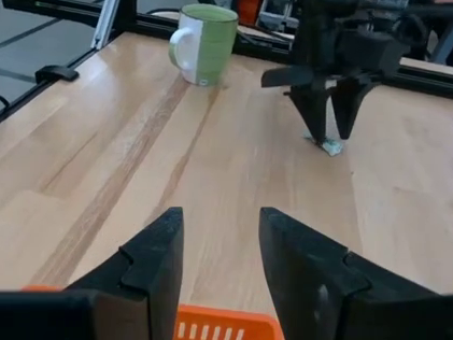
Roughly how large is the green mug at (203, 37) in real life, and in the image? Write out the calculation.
Physical span ≈ 11.8 cm
Edge pixels: (189, 80), (214, 5)
Apparent span = √((214 − 189)² + (80 − 5)²) = 79 px
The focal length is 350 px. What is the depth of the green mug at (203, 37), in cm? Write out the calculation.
Distance from the camera = focal length × physical span ÷ apparent span = 350 × 11.8 ÷ 79 = 52.3 cm
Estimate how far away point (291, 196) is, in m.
0.369
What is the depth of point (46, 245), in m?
0.289
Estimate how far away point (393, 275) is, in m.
0.064
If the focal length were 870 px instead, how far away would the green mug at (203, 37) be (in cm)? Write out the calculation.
Distance from the camera = focal length × physical span ÷ apparent span = 870 × 11.8 ÷ 79 = 129.9 cm
